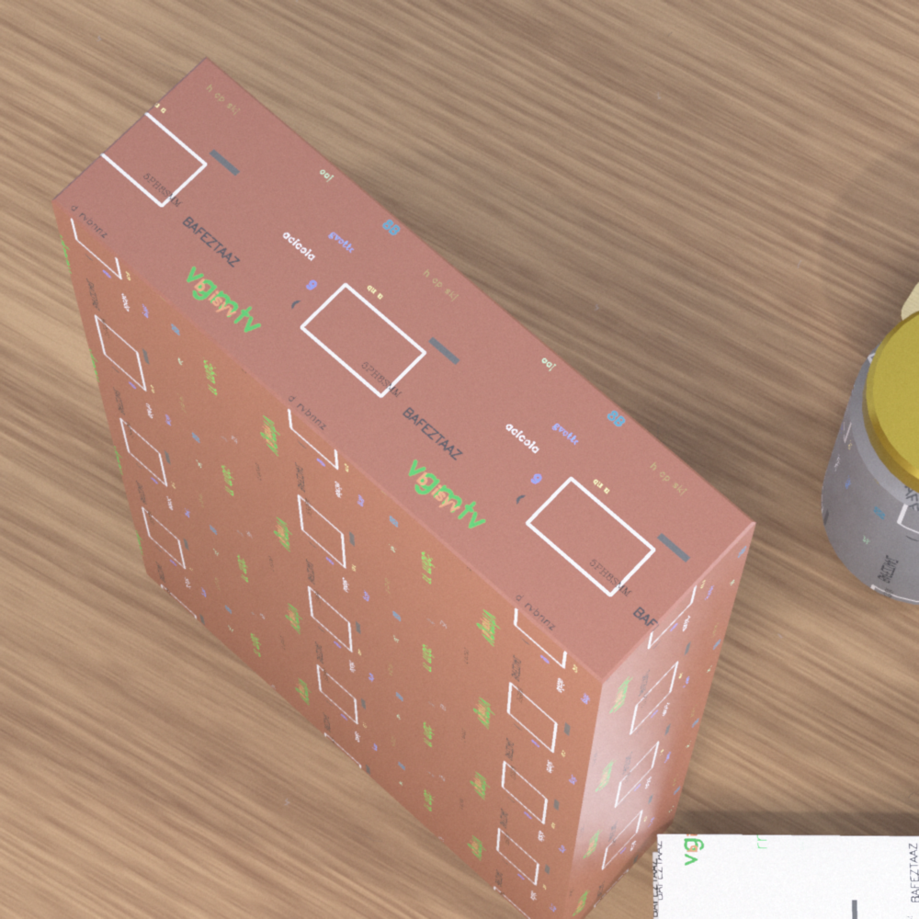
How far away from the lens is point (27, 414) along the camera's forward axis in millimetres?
1180

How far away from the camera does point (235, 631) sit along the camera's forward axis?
111.6cm

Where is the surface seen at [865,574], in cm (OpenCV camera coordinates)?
(14.4, 4.1, 114.5)

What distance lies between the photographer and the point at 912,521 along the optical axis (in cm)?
107.9

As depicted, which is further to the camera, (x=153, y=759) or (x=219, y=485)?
(x=153, y=759)

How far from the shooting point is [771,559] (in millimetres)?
1162

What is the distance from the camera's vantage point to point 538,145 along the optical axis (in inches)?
48.03

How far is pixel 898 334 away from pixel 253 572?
0.751 feet

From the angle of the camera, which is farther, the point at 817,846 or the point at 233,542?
the point at 817,846

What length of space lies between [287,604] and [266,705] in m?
0.126

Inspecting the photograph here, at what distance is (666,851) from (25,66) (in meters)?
0.391

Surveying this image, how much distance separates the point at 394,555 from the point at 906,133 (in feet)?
1.378

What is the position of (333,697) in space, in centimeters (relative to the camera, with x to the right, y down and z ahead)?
(-4.2, 7.9, 107.7)

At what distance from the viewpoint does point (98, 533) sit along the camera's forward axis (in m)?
1.163

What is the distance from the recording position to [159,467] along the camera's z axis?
101.2 centimetres

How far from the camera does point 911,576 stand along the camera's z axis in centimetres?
112.5

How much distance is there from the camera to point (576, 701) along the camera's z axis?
2.792 ft

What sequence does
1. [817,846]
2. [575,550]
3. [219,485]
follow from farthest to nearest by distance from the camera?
[817,846], [219,485], [575,550]

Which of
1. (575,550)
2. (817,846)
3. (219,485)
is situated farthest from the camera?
(817,846)

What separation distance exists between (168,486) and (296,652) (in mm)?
80

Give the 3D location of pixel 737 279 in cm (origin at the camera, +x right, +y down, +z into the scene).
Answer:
(10.3, -6.7, 120.1)

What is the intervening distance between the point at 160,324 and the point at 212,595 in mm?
234

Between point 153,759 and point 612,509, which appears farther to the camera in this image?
point 153,759
